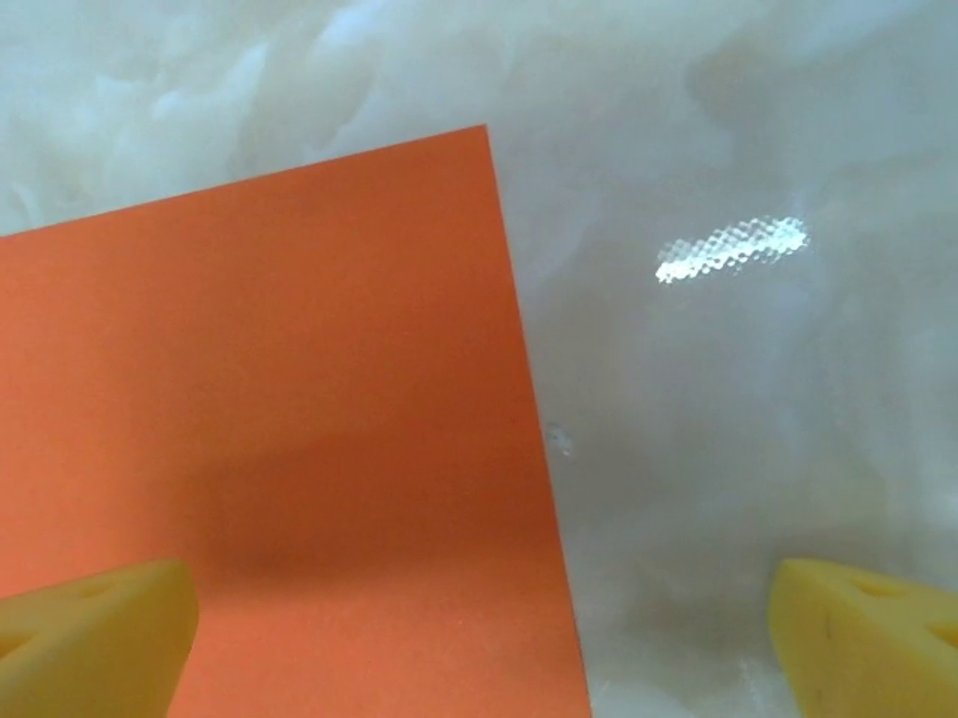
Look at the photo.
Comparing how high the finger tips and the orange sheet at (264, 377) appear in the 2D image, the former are lower.
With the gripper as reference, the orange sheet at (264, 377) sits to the left.
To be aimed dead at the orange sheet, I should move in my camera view up.
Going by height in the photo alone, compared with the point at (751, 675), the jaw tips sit higher.
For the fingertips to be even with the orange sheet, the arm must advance 16mm.
